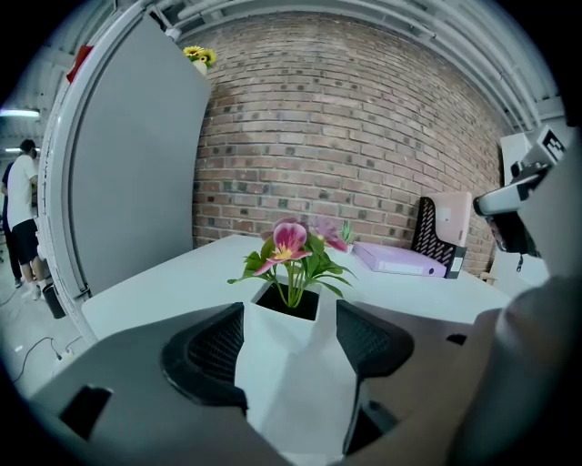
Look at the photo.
the surface at (303, 124) / the surface at (232, 177) distance = 16 inches
sensor-to-surface at (239, 140) distance = 22 inches
distance camera to the surface at (303, 124) = 21 inches
viewer distance to the surface at (232, 177) = 24 inches
